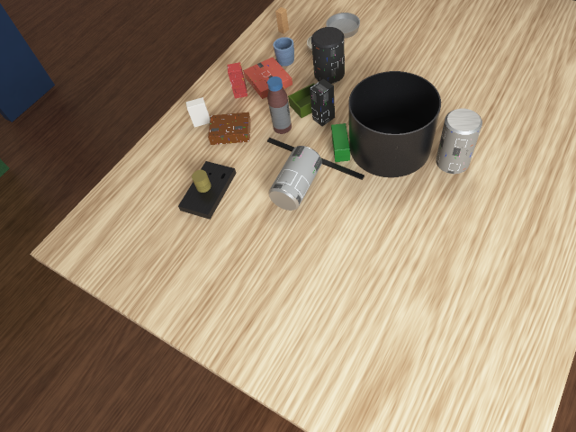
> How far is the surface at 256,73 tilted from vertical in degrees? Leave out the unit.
90
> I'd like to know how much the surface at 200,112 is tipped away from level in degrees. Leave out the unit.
90
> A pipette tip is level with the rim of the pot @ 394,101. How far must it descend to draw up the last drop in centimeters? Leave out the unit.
12.2
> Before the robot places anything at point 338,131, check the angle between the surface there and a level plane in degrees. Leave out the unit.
0
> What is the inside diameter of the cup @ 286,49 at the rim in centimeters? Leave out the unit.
4.3
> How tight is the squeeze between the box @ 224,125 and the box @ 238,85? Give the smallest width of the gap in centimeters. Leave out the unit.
7.7
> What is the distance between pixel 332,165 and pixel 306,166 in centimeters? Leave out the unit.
8.8
